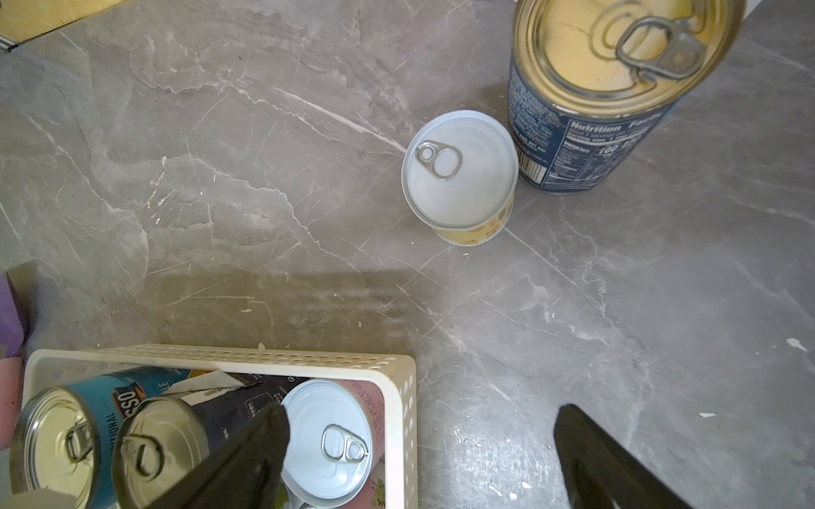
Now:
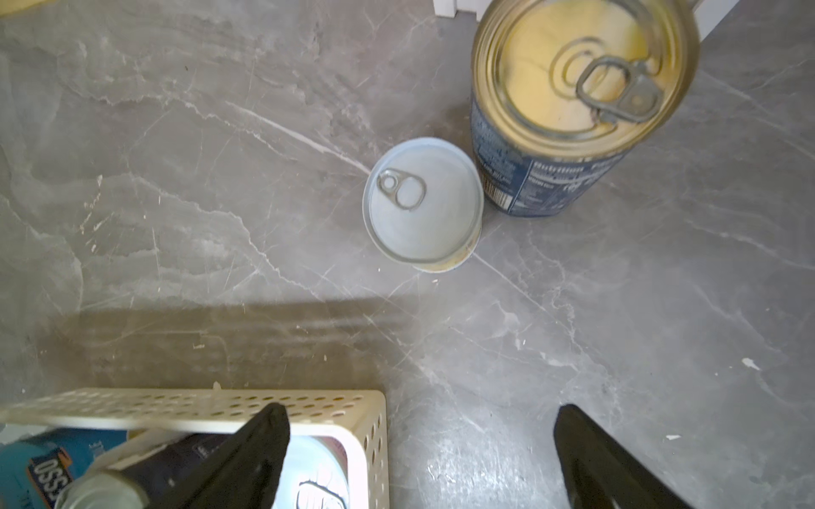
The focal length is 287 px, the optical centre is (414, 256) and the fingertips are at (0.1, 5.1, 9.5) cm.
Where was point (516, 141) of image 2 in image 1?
[554, 101]
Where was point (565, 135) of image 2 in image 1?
[603, 94]
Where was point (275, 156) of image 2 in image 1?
[317, 137]
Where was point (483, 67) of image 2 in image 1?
[523, 33]
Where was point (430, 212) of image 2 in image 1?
[465, 181]
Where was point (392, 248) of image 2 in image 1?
[428, 215]
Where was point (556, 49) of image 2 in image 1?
[597, 12]
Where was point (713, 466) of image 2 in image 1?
[751, 446]
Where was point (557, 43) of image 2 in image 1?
[598, 7]
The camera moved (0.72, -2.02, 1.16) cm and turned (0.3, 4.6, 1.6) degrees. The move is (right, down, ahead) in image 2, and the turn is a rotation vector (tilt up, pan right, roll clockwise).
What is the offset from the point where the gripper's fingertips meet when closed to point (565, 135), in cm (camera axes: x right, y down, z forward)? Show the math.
Match in image 1: (603, 94)
Lens distortion: small, but non-square pixels can throw off triangulation
Estimated depth ≈ 12.1 cm
Right of the camera ≈ 6.4 cm
Down from the camera ≈ -4.8 cm
Offset = (right, down, depth) − fingertips = (6.4, -4.8, 12.1) − (0.1, 5.1, 9.5) = (6.3, -9.9, 2.6) cm
Between the fingers? no
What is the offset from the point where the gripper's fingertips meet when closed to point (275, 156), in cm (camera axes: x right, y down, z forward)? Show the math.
Match in image 1: (317, 137)
Lens distortion: small, but non-square pixels can throw off triangulation
Estimated depth ≈ 27.3 cm
Right of the camera ≈ -13.3 cm
Down from the camera ≈ -8.9 cm
Offset = (right, down, depth) − fingertips = (-13.3, -8.9, 27.3) − (0.1, 5.1, 9.5) = (-13.4, -14.0, 17.8) cm
Between the fingers? no
